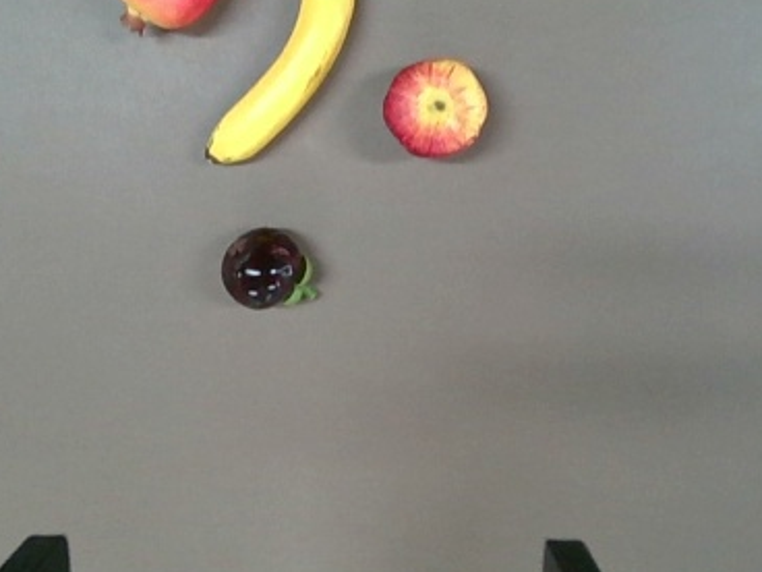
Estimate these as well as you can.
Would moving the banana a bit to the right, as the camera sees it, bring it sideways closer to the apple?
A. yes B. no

A

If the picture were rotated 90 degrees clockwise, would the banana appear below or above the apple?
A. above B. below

A

